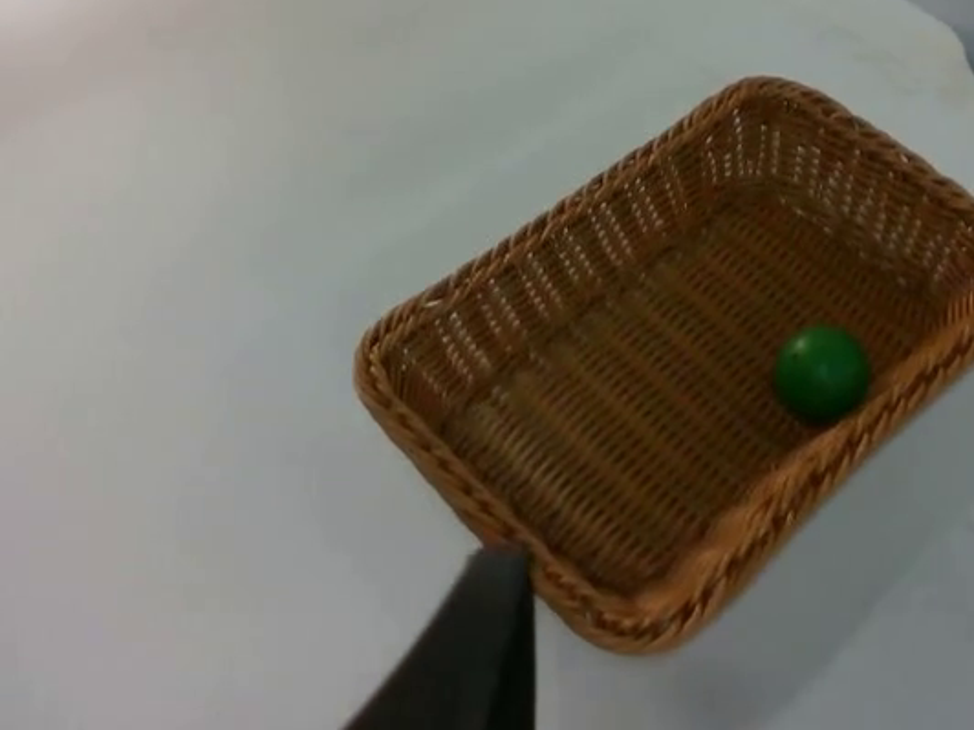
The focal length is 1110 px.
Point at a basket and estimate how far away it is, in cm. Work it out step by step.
Location: (572, 386)
Opposite edges: (569, 198), (843, 481)
Apparent size = √((843 − 569)² + (481 − 198)²) = 394 px
Physical size ≈ 18.9 cm
Depth = focal length × physical size ÷ apparent size = 1110 × 18.9 ÷ 394 = 53.2 cm
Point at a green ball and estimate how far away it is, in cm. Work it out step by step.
Location: (824, 368)
Opposite edges: (787, 408), (856, 339)
Apparent size = √((856 − 787)² + (408 − 339)²) = 98 px
Physical size ≈ 4.5 cm
Depth = focal length × physical size ÷ apparent size = 1110 × 4.5 ÷ 98 = 51.0 cm
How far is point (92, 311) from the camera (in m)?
0.582
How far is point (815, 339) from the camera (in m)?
0.516
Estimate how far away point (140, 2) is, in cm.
73.2
